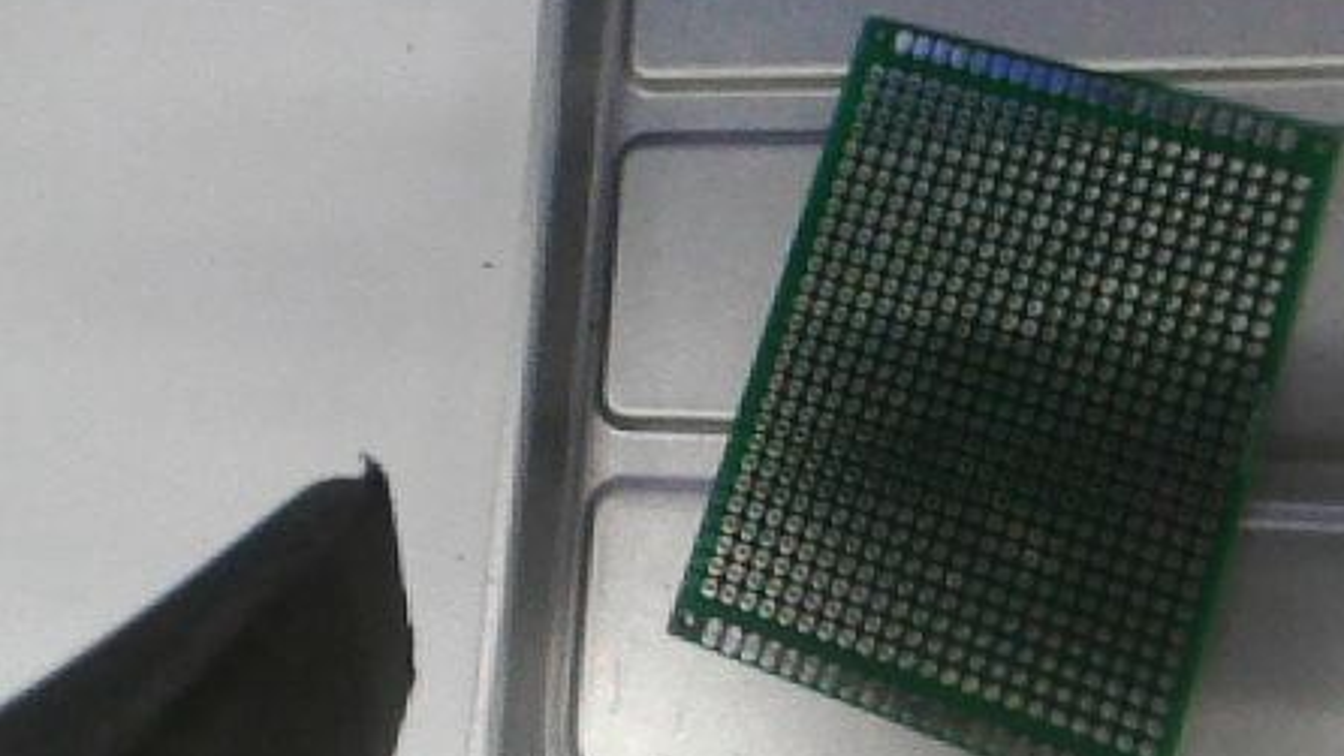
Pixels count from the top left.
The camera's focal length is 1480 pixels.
lens-to-shallow silver-grey metal tray distance (m) = 0.191
estimated width of the green perforated circuit board (m) = 0.061
Euclidean the green perforated circuit board at (1011,408)–the shallow silver-grey metal tray at (580,381) (m) = 0.056
